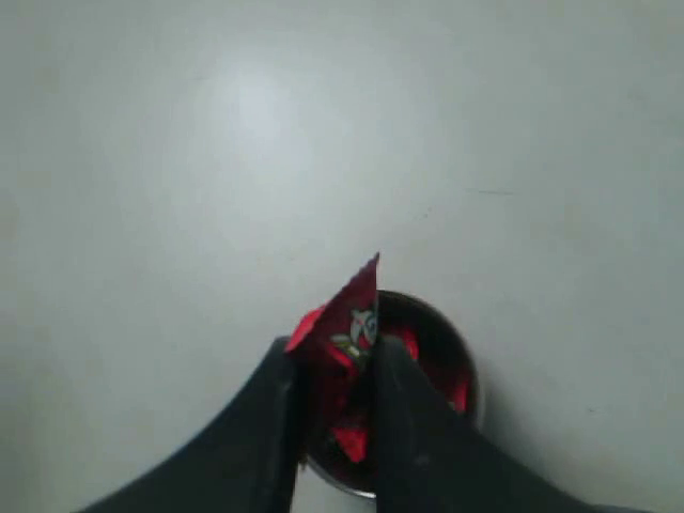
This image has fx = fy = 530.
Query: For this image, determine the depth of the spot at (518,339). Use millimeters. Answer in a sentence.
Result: The estimated depth of the spot at (518,339) from the camera is 242 mm.
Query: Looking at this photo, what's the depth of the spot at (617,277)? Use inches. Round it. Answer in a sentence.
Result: In this image, the depth of the spot at (617,277) is roughly 9 in.
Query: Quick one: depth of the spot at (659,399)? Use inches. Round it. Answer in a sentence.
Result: The estimated depth of the spot at (659,399) from the camera is 9 in.
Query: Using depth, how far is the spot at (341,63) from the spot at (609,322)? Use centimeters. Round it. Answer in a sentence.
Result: The distance of the spot at (341,63) from the spot at (609,322) is about 20 cm.
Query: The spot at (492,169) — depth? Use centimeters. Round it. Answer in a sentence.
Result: Seen from the camera, the spot at (492,169) lies at a depth of 27 cm.
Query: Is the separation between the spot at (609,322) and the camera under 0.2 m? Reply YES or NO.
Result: NO
